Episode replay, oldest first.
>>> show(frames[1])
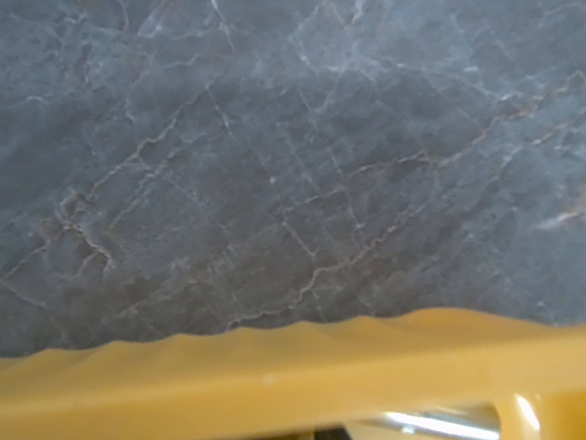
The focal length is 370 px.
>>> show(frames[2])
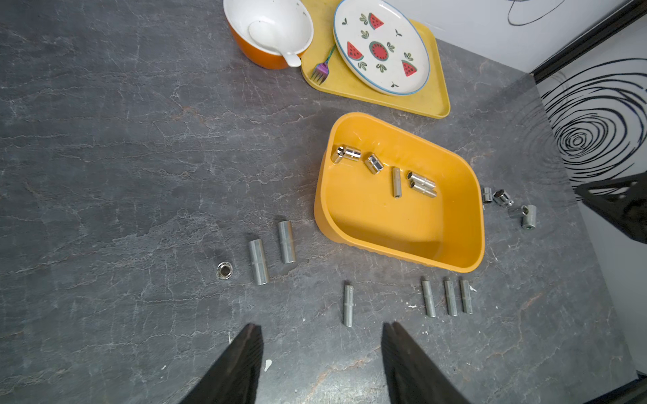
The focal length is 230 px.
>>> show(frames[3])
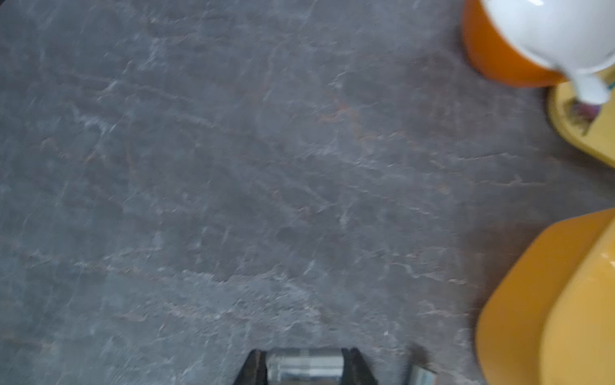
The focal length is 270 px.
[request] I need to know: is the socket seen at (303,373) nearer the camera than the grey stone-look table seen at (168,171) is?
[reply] yes
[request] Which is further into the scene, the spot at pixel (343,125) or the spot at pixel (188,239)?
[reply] The spot at pixel (343,125) lies farther out.
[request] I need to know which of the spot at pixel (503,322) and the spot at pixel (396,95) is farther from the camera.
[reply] It would be the spot at pixel (396,95).
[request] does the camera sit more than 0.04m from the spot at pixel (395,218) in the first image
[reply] yes
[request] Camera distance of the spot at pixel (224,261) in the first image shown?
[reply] Its depth is about 0.10m.
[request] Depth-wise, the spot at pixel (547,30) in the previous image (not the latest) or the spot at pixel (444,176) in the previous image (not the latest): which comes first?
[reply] The nearer one is the spot at pixel (444,176) in the previous image (not the latest).
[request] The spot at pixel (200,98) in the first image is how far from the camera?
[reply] Its depth is about 0.10m.
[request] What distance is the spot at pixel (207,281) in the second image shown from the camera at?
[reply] Approximately 0.24m.
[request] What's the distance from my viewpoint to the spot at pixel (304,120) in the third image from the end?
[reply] The depth is 0.11m.
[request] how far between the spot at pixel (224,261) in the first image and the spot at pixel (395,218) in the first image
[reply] Somewhere around 0.05m.
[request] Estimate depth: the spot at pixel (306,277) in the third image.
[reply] About 0.19m from the camera.
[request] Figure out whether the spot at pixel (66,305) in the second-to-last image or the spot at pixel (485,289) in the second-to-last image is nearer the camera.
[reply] Pretty sure it's the spot at pixel (66,305) in the second-to-last image.
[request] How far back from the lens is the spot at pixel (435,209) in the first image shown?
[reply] The camera is 0.11m from the spot at pixel (435,209) in the first image shown.
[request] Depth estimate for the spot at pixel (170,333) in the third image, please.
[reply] I'd say 0.17m.
